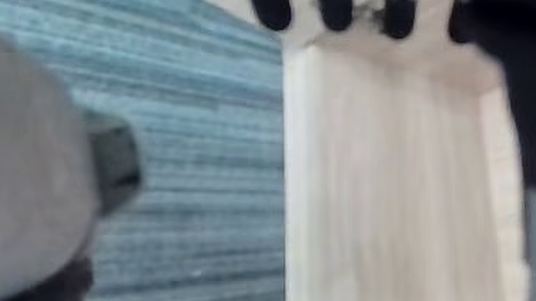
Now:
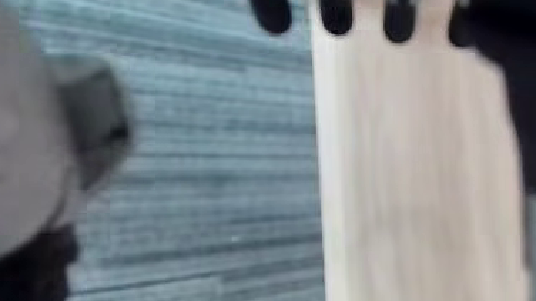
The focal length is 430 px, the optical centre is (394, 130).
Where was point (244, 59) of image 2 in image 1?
[217, 97]
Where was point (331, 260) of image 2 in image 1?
[293, 295]
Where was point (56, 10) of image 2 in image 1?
[36, 47]
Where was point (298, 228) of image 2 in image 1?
[262, 262]
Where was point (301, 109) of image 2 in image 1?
[270, 145]
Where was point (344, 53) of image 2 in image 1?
[314, 89]
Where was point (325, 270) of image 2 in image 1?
out of view
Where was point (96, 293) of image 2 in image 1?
out of view
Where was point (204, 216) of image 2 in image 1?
[168, 249]
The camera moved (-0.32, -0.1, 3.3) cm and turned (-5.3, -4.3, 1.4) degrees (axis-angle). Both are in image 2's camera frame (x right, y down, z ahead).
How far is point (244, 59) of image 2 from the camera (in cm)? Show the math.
In image 1: (217, 97)
Lens distortion: small
Without the rotation = (217, 97) rotated by (5.3, 4.3, -1.4) degrees = (251, 62)
Parallax in x = 251 - 244 = 7 px, too small to triangulate
Depth by eye ≈ 49.1 cm
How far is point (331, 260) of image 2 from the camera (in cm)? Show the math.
In image 1: (293, 295)
Lens distortion: small
Without the rotation = (293, 295) rotated by (5.3, 4.3, -1.4) degrees = (332, 251)
Parallax in y = 251 - 260 = -9 px, too small to triangulate
Depth by eye ≈ 49.1 cm
